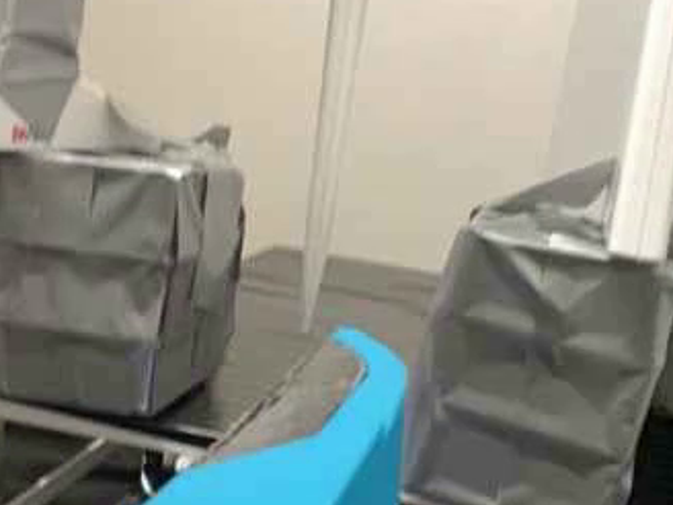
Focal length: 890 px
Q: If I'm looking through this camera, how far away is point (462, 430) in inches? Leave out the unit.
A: 13.6
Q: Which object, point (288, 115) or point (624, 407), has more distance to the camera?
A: point (288, 115)
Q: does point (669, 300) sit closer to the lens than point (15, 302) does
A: yep
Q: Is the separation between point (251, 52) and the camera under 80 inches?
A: yep
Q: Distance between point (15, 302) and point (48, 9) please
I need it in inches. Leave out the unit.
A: 5.1
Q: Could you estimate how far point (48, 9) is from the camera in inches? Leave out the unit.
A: 15.8
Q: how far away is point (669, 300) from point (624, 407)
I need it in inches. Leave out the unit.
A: 1.7
